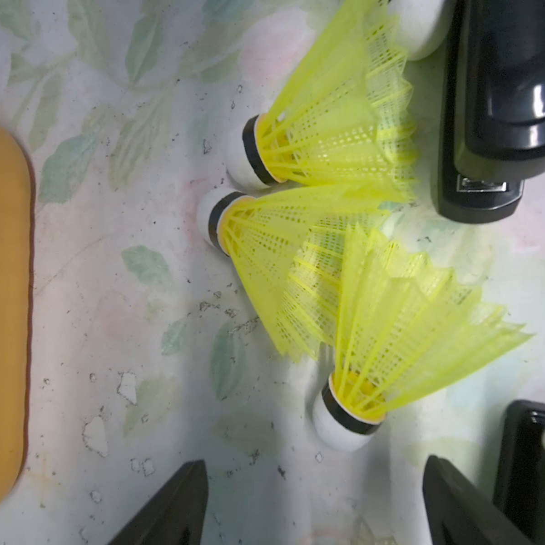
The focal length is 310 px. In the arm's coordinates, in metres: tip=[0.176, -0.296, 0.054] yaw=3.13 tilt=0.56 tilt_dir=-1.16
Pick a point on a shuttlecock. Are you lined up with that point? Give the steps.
Shuttlecock: at (334, 129)
Going straight down, the gripper lands at: (329, 434)
Gap right in the image ≈ 0.007 m
Gap up in the image ≈ 0.099 m
Image right, in the arm's axes = (cos(yaw), sin(yaw)) = (cos(3.13), sin(3.13)) = (-1.000, 0.012)
Image up, in the arm's axes = (-sin(yaw), cos(yaw)) = (-0.012, -1.000)
Move = gap right × image right + gap up × image up = 0.007 × (-1.000, 0.012) + 0.099 × (-0.012, -1.000) = (-0.008, -0.099) m
New position = tip + move = (0.176, -0.296) + (-0.008, -0.099) = (0.168, -0.395) m
Length of the move = √((-0.008)² + (-0.099)²) = 0.099 m
Lined up (within 0.02 m)? 0.099 ≥ 0.02, so no
